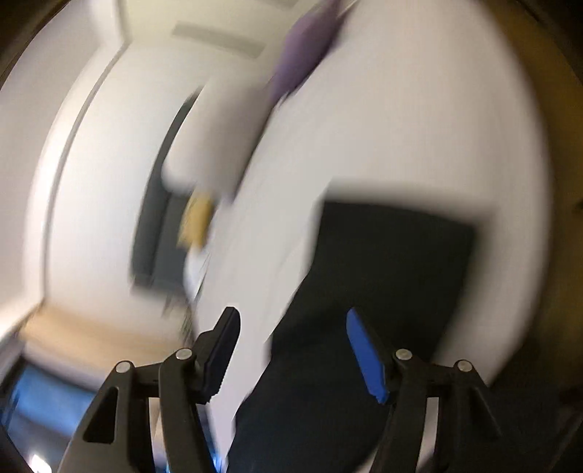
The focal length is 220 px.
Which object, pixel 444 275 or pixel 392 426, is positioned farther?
pixel 444 275

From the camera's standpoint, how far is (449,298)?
0.393 feet

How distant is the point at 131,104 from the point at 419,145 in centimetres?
256.2

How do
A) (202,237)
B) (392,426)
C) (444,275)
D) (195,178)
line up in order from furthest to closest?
(202,237) > (195,178) > (444,275) > (392,426)

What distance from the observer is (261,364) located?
325 millimetres

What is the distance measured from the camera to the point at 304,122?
17.32 inches

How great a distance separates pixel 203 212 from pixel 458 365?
4.859ft

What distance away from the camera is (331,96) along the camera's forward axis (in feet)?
1.141

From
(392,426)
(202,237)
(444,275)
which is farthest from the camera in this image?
(202,237)

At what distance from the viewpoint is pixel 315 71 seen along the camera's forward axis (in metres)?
0.504

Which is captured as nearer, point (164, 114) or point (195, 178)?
point (195, 178)

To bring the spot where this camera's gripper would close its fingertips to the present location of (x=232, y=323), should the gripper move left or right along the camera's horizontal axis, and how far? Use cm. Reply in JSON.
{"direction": "left", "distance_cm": 2.8}

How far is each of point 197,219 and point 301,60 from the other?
1.141 metres

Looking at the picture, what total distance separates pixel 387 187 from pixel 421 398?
0.608 ft

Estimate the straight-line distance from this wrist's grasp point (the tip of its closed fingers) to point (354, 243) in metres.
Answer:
0.090

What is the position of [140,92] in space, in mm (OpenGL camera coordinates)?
(-1543, 1642, -1449)

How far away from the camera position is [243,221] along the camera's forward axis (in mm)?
689

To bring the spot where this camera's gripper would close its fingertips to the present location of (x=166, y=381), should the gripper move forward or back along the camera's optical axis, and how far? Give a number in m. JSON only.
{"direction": "back", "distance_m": 0.075}

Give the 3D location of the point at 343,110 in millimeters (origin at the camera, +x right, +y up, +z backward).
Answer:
(83, 228, -298)

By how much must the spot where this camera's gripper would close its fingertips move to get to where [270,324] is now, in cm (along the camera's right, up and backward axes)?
(-3.3, -7.3, -20.3)

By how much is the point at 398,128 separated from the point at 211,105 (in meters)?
0.866

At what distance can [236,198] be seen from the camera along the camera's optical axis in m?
0.947

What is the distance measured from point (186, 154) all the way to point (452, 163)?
0.938 meters

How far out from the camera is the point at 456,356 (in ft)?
0.322

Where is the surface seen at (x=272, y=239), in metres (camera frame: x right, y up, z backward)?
(-0.037, 0.025, -0.421)

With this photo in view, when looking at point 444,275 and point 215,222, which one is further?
point 215,222

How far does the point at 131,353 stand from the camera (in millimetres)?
1424
